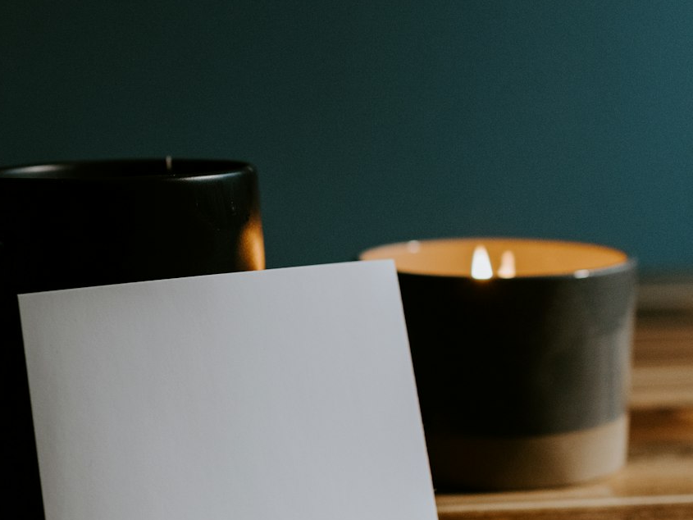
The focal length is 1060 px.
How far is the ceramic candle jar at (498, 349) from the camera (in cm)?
46.7
